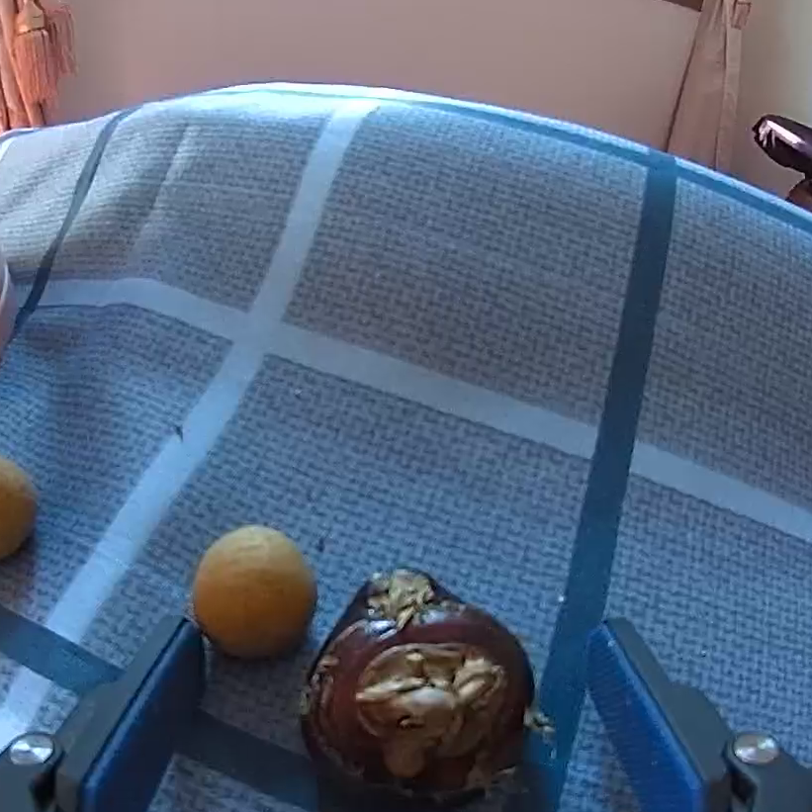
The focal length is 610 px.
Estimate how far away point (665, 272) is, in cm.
16.1
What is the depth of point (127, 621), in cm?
11.8
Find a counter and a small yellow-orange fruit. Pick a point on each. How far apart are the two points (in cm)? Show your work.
Counter: pixel (463, 267), depth ~ 16.5 cm
Small yellow-orange fruit: pixel (254, 591), depth ~ 11.1 cm
Gap in the image plane ~ 9.3 cm
Depth gap = 16.5 - 11.1 = 5.4 cm
Straight-line distance = sqrt(gap in the image plane**2 + depth gap**2) = sqrt(9.3**2 + 5.4**2) = 10.8 cm
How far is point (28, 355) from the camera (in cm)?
17.6
